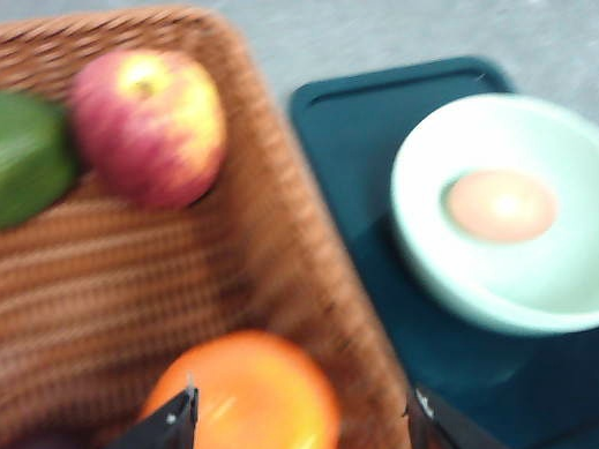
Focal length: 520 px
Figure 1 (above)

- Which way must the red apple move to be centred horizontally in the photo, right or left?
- Right
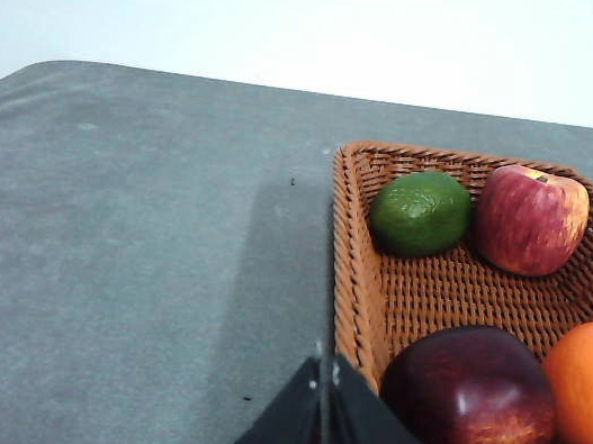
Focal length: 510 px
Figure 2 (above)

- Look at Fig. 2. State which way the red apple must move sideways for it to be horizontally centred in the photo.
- Left
